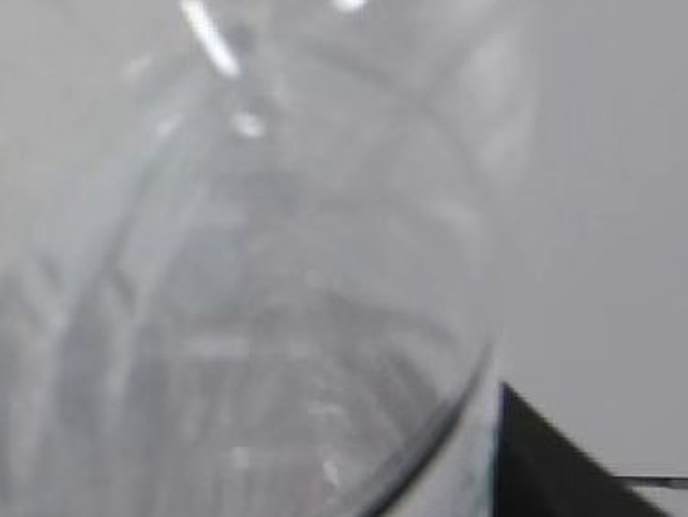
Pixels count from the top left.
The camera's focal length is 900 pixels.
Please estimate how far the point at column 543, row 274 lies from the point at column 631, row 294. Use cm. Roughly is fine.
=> 3 centimeters
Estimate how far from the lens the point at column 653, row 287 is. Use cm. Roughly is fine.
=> 32 centimeters
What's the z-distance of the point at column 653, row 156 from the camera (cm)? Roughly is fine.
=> 32 centimeters
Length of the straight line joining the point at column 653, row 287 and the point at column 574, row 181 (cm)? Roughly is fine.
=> 4 centimeters
